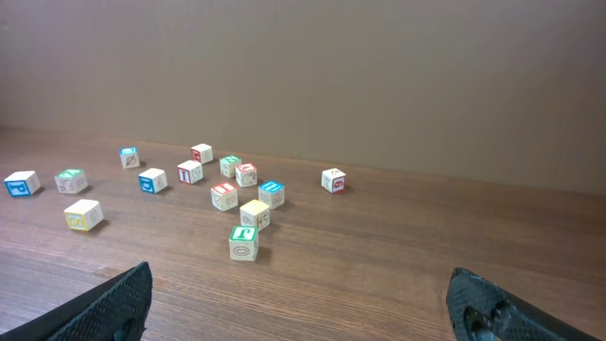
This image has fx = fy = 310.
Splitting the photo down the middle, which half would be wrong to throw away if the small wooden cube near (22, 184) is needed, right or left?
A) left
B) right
A

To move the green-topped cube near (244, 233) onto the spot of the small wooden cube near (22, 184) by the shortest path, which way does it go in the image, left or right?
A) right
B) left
B

